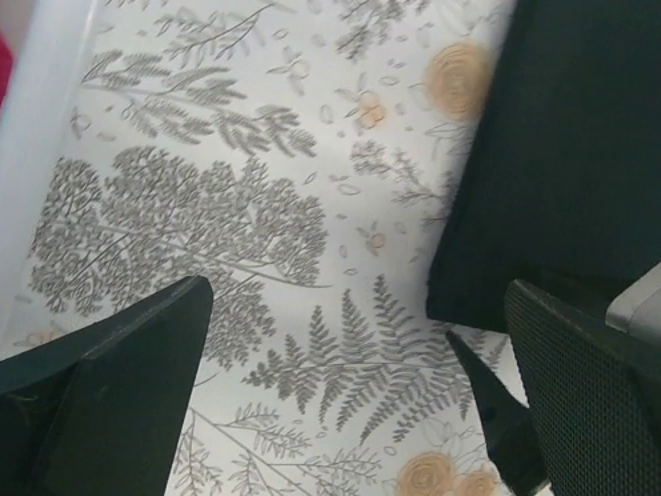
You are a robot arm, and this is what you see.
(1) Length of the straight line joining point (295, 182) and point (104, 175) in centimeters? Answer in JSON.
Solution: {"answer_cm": 8.4}
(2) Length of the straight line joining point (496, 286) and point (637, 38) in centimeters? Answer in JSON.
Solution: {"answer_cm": 16.1}
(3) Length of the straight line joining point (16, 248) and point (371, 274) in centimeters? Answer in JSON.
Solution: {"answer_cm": 17.7}
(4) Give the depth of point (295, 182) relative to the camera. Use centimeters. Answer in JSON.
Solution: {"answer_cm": 25.4}
